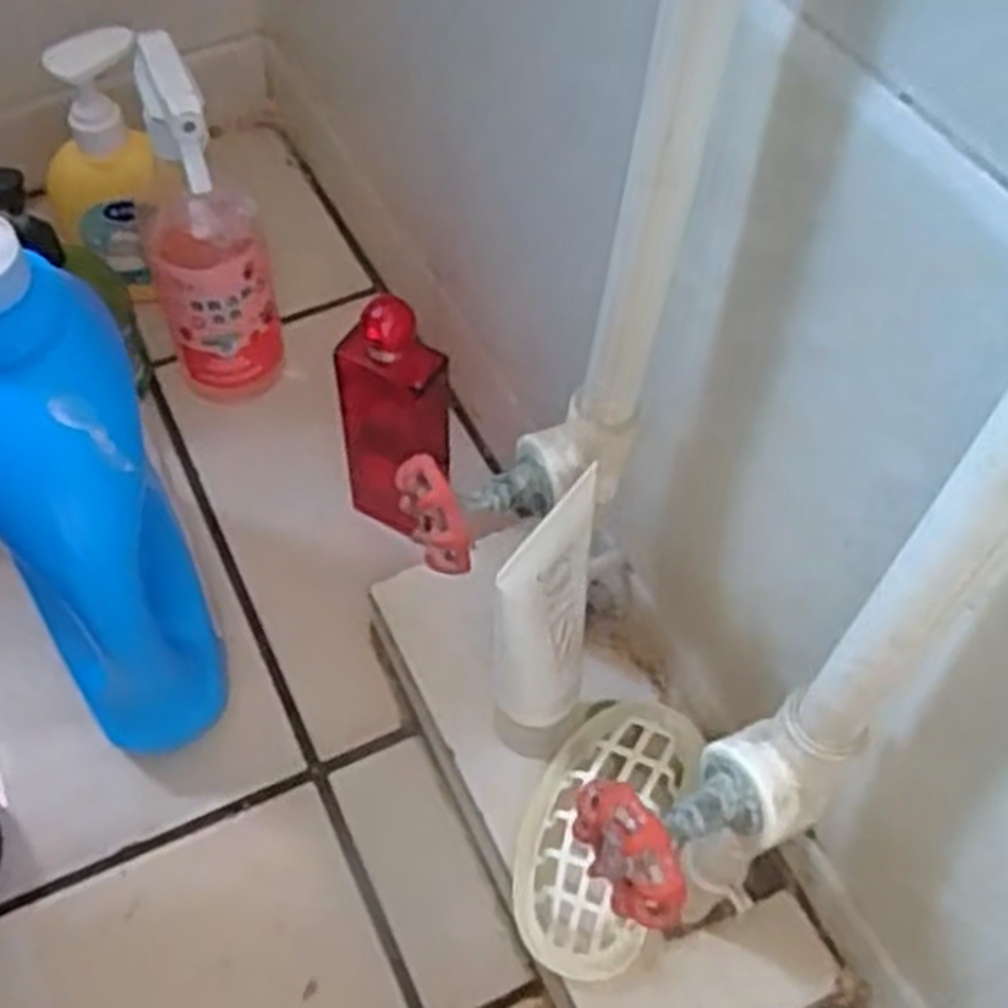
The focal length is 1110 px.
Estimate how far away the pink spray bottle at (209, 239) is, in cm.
62.6
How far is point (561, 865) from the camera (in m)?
0.473
